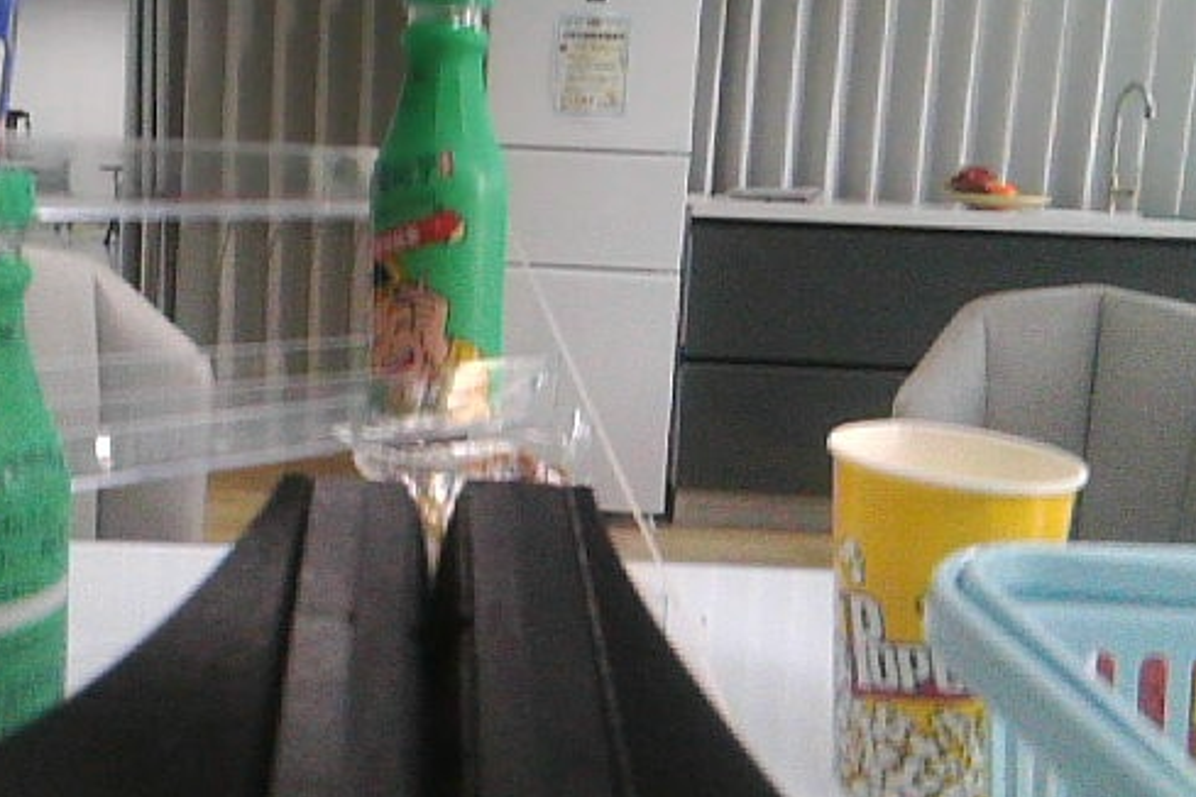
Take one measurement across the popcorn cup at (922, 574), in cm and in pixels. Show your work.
Real span ≈ 20.0 cm
Endpoints: (858, 796), (965, 427)
Span in pixels = √((965 - 858)² + (796 - 427)²) = 384 px
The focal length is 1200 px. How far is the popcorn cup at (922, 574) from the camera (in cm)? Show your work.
Distance = focal length × real span / span in pixels = 1200 × 20.0 / 384 = 62.5 cm
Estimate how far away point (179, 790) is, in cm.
7.0
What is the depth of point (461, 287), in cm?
54.9
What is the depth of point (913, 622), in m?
0.583
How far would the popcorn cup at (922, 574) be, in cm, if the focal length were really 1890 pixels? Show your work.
Distance = focal length × real span / span in pixels = 1890 × 20.0 / 384 = 98.4 cm
